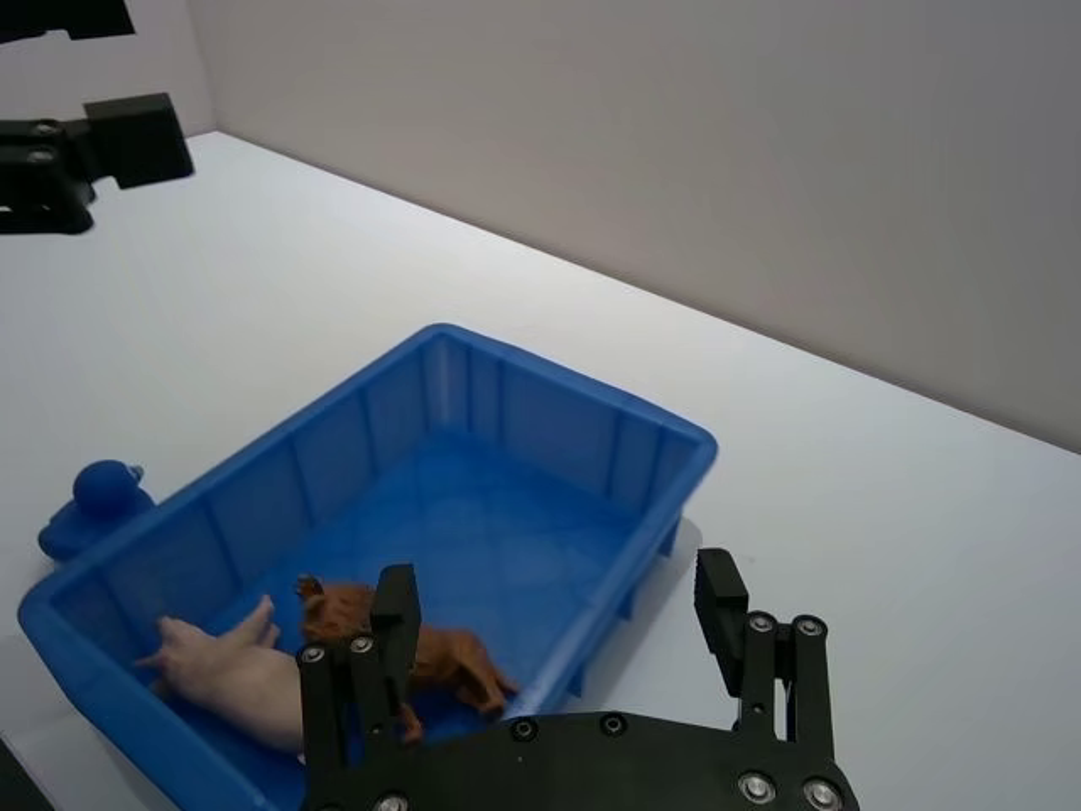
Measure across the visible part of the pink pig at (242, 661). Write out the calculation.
Actual size ≈ 4.5 cm
Endpoints: (214, 712), (272, 611)
Size in the image = sqrt((272 - 214)^2 + (712 - 611)^2) = 116 px
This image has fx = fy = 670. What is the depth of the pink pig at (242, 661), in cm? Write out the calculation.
Depth = focal length * actual size / size in the image = 670 * 4.5 / 116 = 26.0 cm
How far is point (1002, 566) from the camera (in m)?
0.36
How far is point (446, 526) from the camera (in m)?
0.36
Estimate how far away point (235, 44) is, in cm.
75.0
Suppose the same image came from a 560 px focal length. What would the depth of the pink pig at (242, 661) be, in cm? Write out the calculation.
Depth = focal length * actual size / size in the image = 560 * 4.5 / 116 = 21.7 cm
